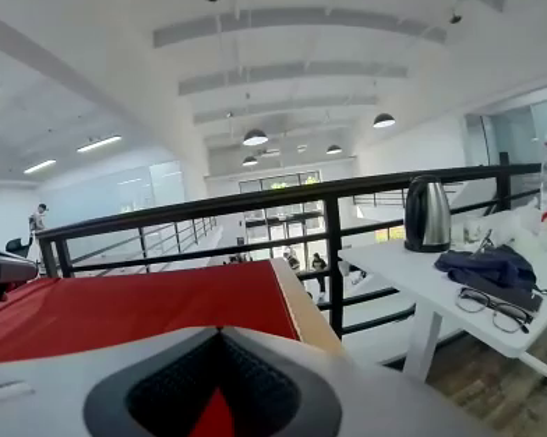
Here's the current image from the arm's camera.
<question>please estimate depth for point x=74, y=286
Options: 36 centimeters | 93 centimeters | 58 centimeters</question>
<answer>58 centimeters</answer>
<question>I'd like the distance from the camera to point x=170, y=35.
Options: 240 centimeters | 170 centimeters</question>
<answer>240 centimeters</answer>
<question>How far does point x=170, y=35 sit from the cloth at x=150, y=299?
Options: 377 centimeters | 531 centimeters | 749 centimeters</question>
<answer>377 centimeters</answer>
